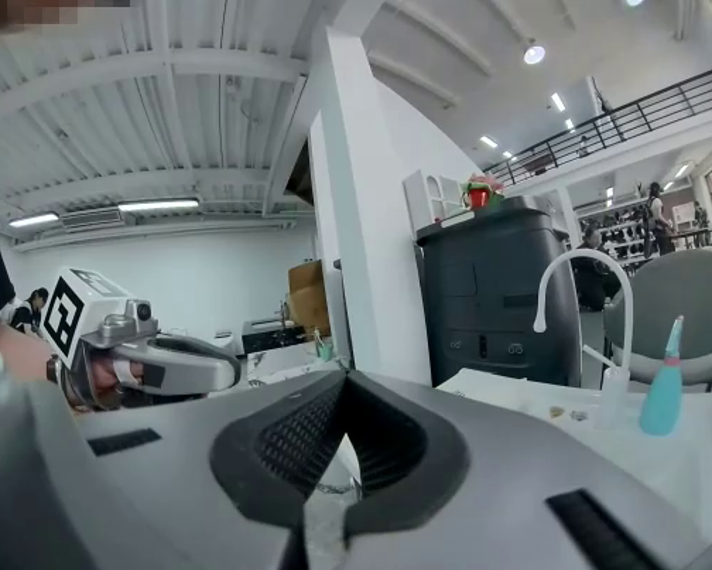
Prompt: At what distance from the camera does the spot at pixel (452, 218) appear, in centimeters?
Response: roughly 69.5 centimeters

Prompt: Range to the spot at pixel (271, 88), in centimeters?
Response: roughly 139.9 centimeters

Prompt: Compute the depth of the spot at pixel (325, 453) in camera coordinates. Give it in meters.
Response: roughly 0.088 meters

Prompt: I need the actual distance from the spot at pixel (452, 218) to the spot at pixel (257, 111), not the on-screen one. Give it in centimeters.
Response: roughly 224.0 centimeters

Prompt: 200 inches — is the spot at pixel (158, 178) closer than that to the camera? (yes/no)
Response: yes

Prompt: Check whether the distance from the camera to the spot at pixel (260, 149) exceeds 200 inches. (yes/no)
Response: no

